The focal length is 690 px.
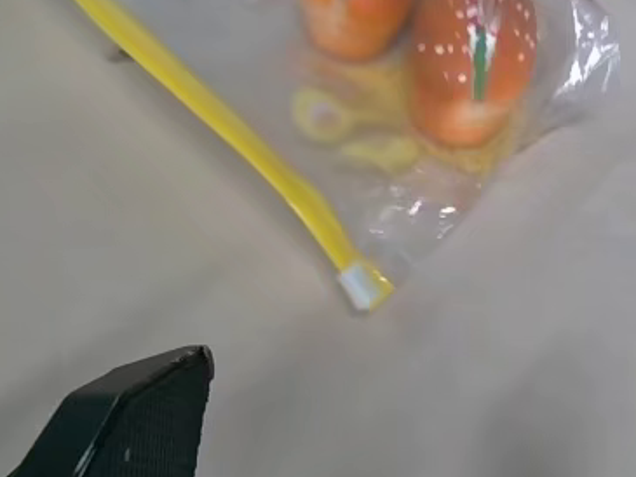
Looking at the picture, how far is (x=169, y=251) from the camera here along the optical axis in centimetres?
19.4

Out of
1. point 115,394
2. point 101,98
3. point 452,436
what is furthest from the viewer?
point 101,98

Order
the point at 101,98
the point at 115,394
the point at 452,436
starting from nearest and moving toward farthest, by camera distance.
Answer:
the point at 115,394 < the point at 452,436 < the point at 101,98

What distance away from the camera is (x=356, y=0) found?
0.794 ft

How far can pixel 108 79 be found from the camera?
0.754ft

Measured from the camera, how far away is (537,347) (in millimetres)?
190

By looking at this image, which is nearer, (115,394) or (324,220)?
(115,394)

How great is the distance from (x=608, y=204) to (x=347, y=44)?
10.9cm

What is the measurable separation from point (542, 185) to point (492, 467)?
0.360 ft

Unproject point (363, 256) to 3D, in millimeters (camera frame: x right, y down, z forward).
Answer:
(14, 6, 203)

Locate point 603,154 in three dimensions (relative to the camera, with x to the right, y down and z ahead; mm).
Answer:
(106, -32, 249)

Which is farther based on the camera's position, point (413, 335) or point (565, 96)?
point (565, 96)

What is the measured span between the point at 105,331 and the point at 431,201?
0.107 metres

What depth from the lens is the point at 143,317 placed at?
18.0 centimetres

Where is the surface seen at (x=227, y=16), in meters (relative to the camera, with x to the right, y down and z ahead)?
(-0.032, -0.080, 0.259)

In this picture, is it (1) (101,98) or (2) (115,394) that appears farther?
(1) (101,98)

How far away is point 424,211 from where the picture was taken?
8.62 inches

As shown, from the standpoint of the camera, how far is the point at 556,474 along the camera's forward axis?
0.161 meters

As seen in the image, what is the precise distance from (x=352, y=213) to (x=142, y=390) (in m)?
0.141

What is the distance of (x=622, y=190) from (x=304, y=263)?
0.402 feet

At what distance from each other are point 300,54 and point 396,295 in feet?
0.343

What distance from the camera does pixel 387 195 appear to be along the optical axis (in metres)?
0.220

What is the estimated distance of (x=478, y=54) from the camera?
0.751 ft
